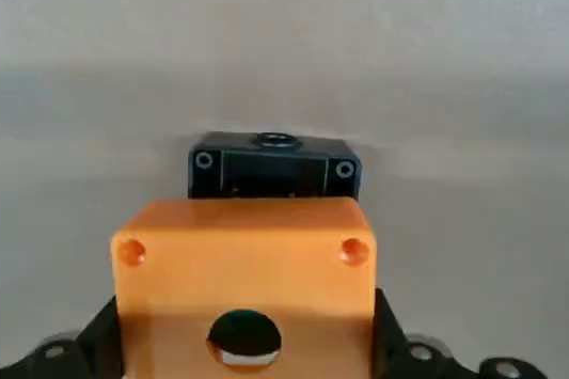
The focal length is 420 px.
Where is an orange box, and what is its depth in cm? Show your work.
Position in the image: (289, 264)
Endpoints: (117, 305), (373, 305)
Apparent size = 373 - 117 = 256 px
True size ≈ 7.5 cm
Distance = focal length * true size / apparent size = 420 * 7.5 / 256 = 12.3 cm
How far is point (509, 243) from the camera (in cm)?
20.8
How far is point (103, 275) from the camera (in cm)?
21.5
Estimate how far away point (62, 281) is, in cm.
21.6
